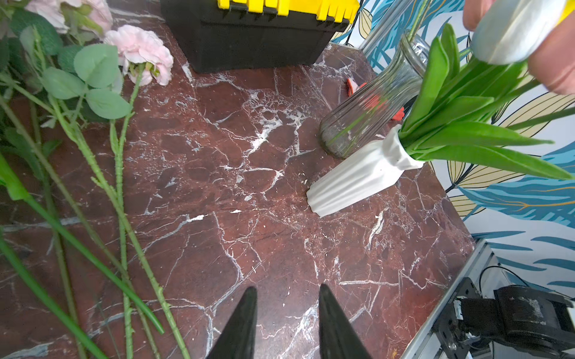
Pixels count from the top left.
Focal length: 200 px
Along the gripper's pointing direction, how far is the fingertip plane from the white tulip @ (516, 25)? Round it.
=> 0.07 meters
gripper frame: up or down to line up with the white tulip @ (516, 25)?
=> up
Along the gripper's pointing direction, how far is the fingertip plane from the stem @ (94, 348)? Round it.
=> 0.03 meters
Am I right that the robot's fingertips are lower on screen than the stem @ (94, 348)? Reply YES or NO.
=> NO
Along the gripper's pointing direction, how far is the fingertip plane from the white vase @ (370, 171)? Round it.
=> 0.16 meters
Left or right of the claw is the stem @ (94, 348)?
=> left
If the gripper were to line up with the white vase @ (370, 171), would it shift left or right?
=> right
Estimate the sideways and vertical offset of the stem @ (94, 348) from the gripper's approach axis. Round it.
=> left by 0.17 meters, down by 0.12 meters
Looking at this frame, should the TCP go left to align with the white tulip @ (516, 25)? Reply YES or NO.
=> NO
